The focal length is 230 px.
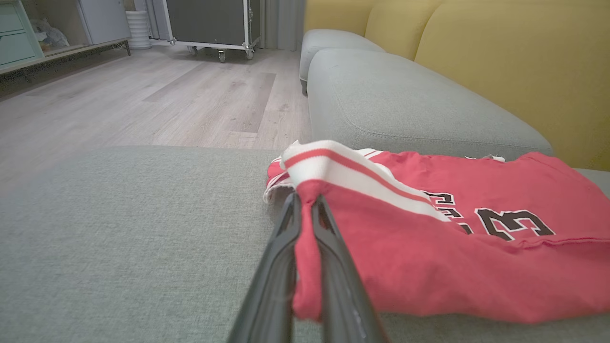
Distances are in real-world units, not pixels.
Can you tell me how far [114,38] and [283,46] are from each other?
1881 mm

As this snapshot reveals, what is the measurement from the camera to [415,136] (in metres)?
0.497

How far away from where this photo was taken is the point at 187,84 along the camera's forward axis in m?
1.626

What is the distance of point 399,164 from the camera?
11.98 inches

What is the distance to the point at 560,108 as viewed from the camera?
0.574 m

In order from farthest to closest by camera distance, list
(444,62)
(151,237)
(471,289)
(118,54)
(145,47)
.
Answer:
(145,47)
(118,54)
(444,62)
(151,237)
(471,289)

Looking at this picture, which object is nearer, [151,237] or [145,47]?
[151,237]

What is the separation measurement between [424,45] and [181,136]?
1.359 metres

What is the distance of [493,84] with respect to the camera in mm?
794

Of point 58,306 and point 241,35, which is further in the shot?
point 241,35

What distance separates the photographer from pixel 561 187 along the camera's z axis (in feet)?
0.870

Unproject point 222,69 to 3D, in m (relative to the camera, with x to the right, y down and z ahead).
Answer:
(-0.719, -0.978, 2.023)

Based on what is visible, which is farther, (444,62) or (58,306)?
(444,62)

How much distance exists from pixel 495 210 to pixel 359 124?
0.337 m

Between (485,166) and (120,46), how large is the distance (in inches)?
127.82

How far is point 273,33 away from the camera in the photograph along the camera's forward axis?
3006 millimetres

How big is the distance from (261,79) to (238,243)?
1.951 meters

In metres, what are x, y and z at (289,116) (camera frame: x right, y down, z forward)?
(-0.087, -0.378, 1.346)

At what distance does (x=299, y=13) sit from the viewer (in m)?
2.879

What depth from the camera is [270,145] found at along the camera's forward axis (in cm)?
106.6

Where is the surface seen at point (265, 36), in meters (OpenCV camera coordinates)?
(-0.510, -1.907, 3.030)

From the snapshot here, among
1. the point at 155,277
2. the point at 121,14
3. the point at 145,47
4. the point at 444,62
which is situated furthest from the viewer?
the point at 145,47

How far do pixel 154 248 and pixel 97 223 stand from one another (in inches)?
2.60
